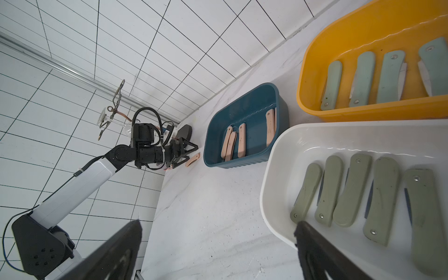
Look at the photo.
Query: What's the end-effector-frame vertical offset between the gripper's line and the yellow box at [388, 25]? No need to be exact. Say it as you would aloud.
Result: Up by thirteen centimetres
Query: Give the horizontal offset in the image from the fingertips to the yellow box. No need to be exact. Say it as you would aloud.
Result: Right by twenty-six centimetres
Query: Looking down the gripper's axis, how far ahead of the tips is the yellow box? No need to be exact. Say it as you would aloud.
Result: Twenty-three centimetres
